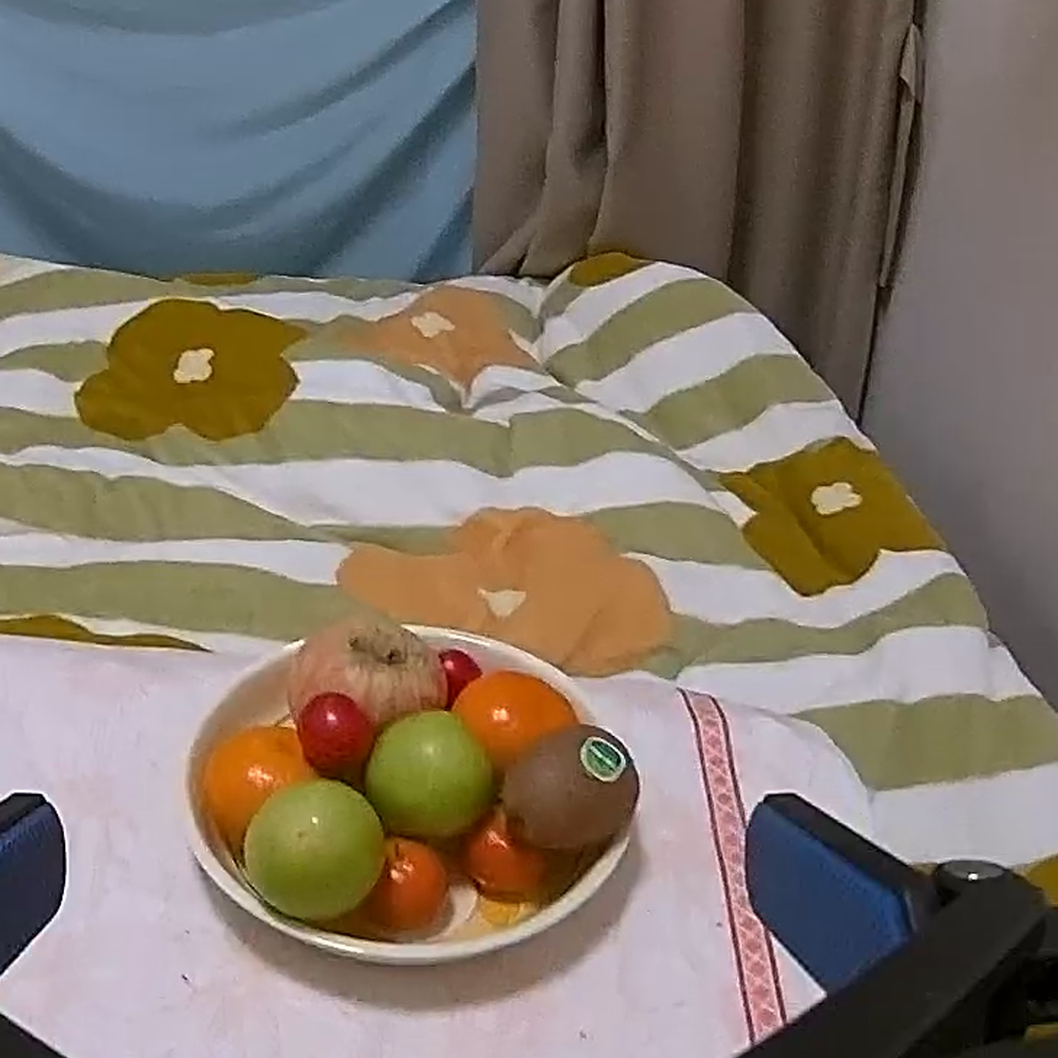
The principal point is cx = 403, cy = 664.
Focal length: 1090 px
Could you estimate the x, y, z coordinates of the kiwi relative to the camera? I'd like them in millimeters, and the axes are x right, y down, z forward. (68, 90, 410)
